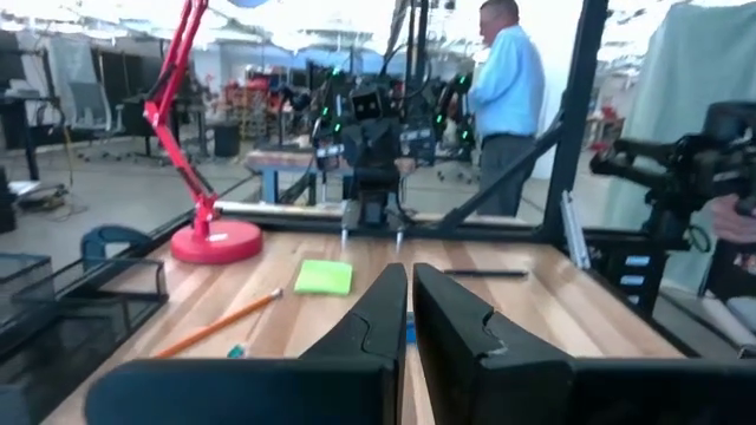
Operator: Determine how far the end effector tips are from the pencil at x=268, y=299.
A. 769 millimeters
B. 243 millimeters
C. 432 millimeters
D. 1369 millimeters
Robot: C
